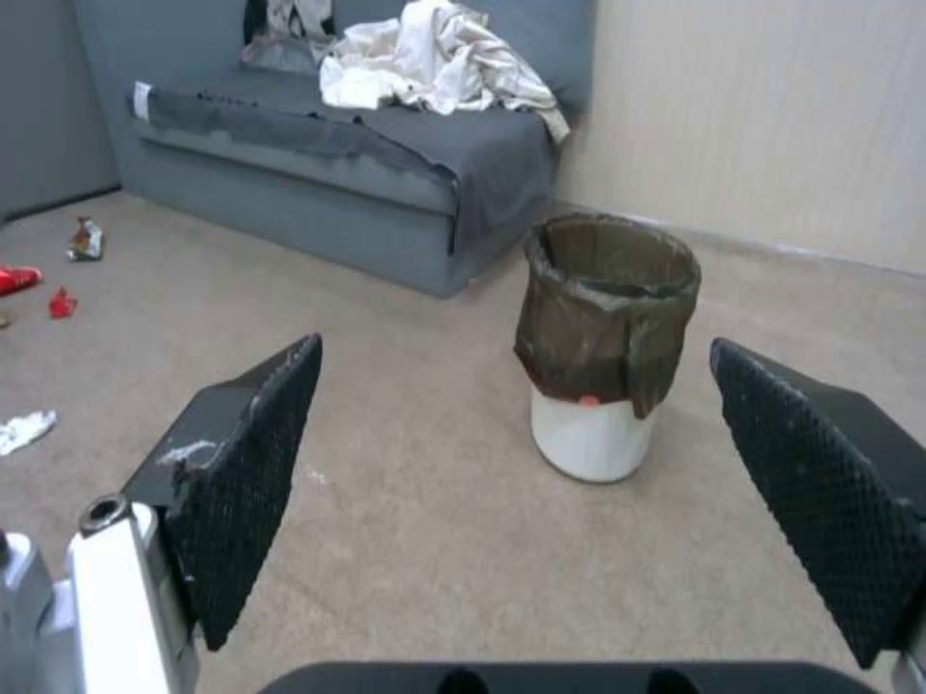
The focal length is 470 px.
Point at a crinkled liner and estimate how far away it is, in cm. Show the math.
Pixel: (618, 340)
Opposite edges: (526, 292), (684, 330)
Size in pixels = √((684 - 526)² + (330 - 292)²) = 163 px
Real size ≈ 21.2 cm
Depth = focal length × real size / size in pixels = 470 × 21.2 / 163 = 61.1 cm
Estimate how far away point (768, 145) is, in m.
1.37
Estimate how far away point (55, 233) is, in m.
1.34
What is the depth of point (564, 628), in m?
0.54
